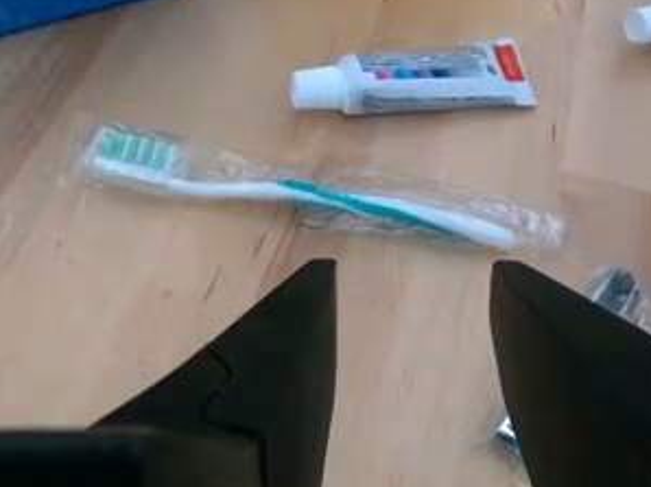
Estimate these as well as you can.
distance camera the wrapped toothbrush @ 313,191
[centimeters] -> 26.2 centimeters.
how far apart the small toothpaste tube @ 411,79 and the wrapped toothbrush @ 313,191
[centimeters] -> They're about 6.1 centimeters apart.
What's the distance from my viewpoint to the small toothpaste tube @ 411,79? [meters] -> The depth is 0.282 meters.
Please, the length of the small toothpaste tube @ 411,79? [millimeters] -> I'd say 101 millimeters.
